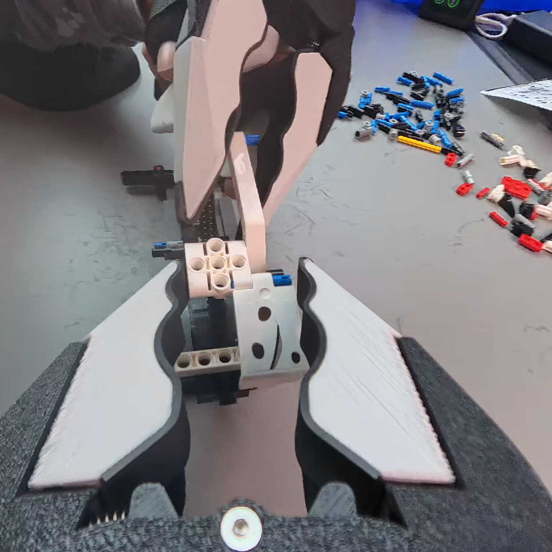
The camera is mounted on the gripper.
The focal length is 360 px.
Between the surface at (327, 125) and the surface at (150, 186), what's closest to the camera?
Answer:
surface at (327, 125)
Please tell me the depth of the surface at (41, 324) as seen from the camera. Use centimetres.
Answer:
19.3
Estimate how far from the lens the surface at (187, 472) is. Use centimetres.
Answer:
16.3
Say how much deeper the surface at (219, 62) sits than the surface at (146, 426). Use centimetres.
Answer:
7.1
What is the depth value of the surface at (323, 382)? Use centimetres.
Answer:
8.1
